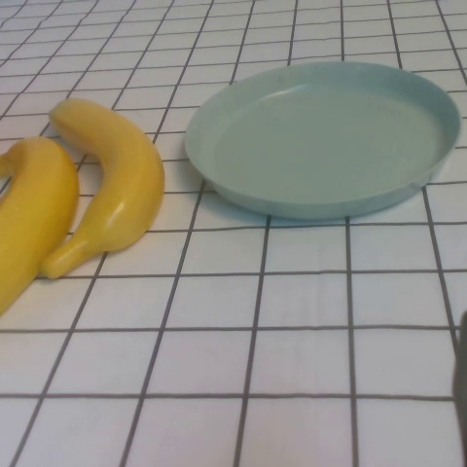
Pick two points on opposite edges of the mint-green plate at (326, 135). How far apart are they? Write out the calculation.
True size ≈ 19.9 cm
Edges: (186, 149), (459, 132)
Size in the image = √((459 - 186)² + (149 - 132)²) = 274 px
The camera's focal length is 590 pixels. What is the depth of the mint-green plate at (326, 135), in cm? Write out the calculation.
Depth = focal length · true size / size in the image = 590 · 19.9 / 274 = 42.9 cm
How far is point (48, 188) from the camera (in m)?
0.384
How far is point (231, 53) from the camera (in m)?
0.641
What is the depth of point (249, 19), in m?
0.717
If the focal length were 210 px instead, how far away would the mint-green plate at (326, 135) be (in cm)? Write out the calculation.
Depth = focal length · true size / size in the image = 210 · 19.9 / 274 = 15.3 cm
